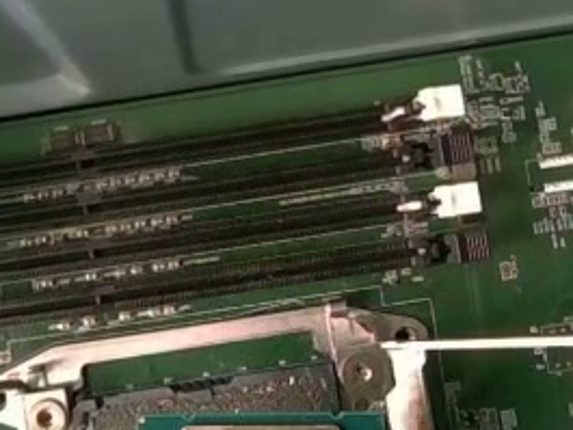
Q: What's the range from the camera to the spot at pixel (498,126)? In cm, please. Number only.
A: 20.1
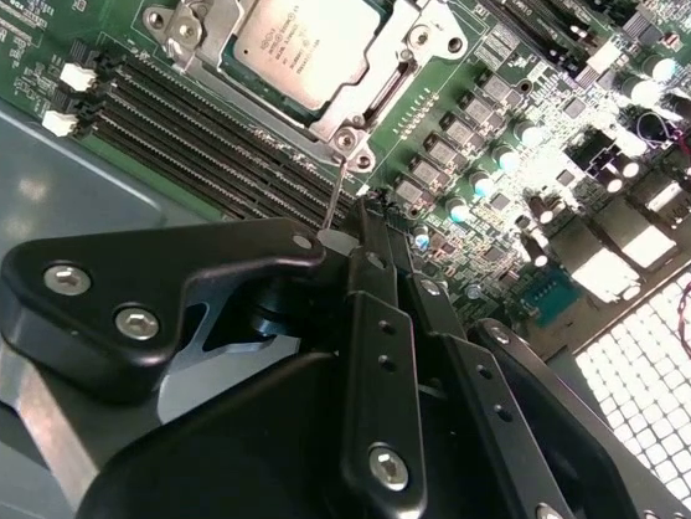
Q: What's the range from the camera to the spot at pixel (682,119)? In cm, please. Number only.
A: 18.9
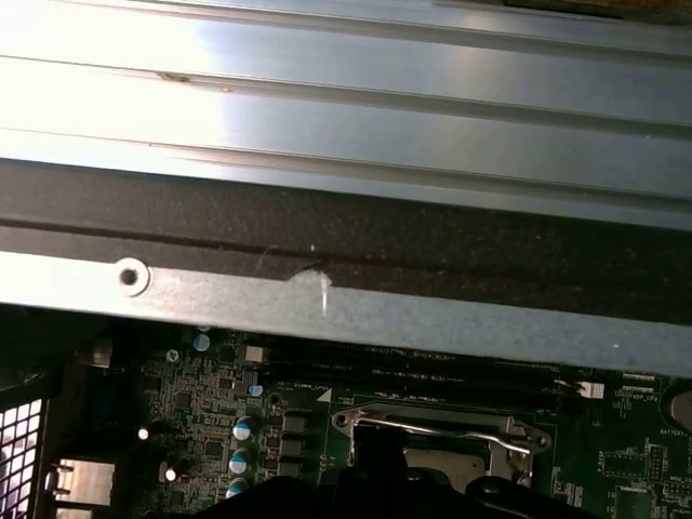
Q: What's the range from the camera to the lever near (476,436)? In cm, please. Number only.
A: 19.5
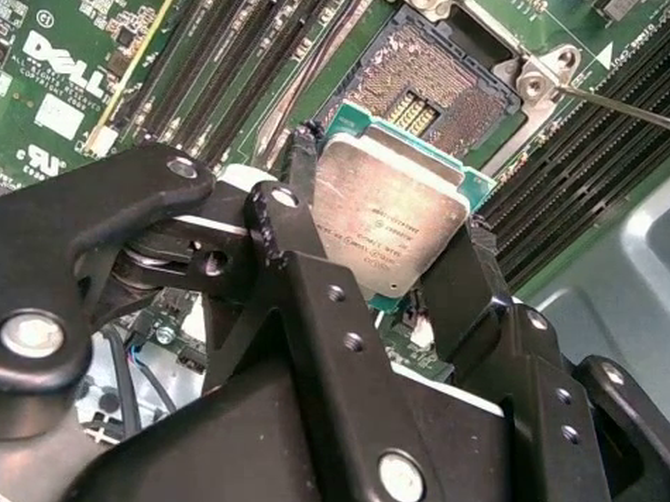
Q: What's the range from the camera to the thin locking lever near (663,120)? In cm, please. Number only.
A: 13.5
